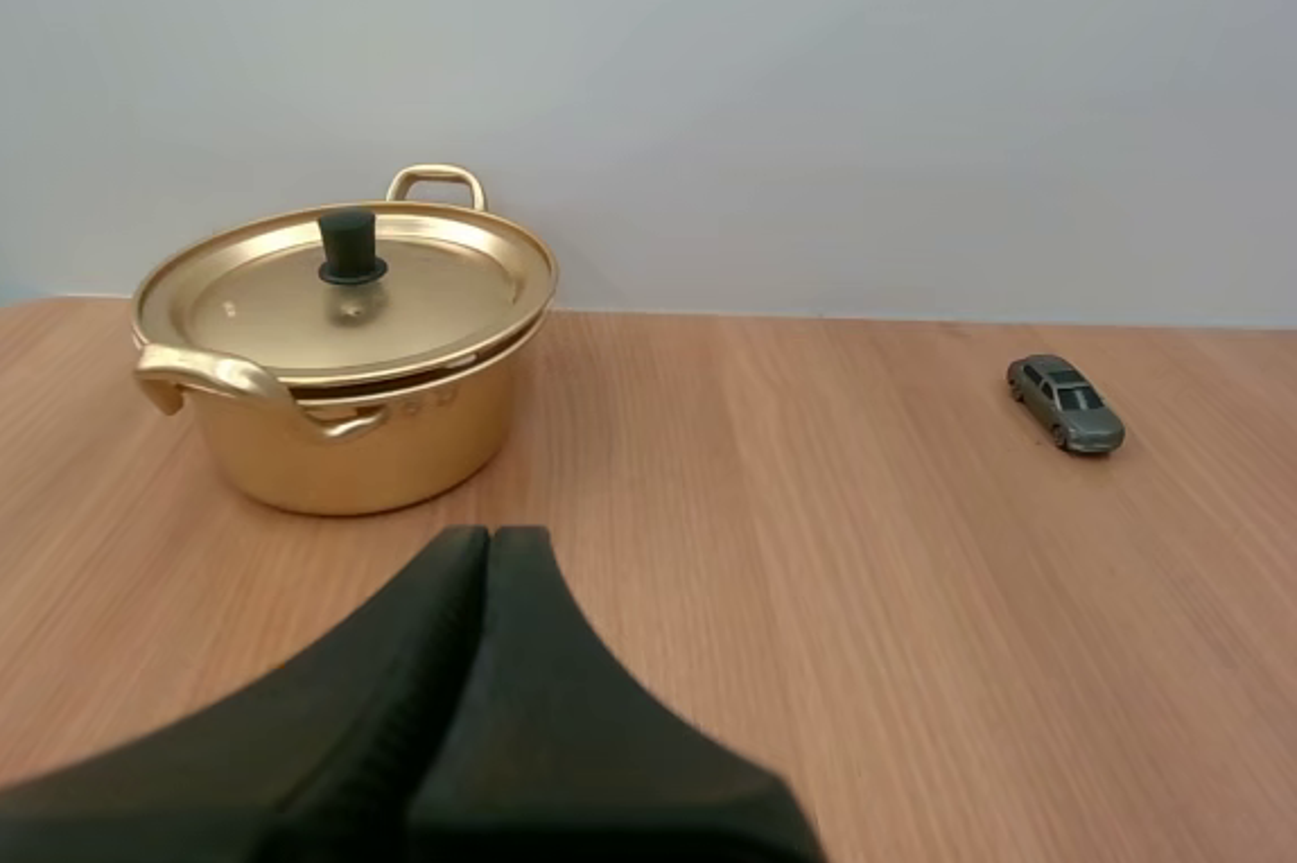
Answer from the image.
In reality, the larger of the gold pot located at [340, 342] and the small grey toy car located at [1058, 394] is the gold pot.
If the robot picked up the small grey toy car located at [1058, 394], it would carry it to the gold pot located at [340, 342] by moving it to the left in the frame.
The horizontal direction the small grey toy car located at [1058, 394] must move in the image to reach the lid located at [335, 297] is left.
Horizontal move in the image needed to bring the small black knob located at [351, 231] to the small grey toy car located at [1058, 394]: right.
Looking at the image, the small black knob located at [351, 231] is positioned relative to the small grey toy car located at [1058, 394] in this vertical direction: up.
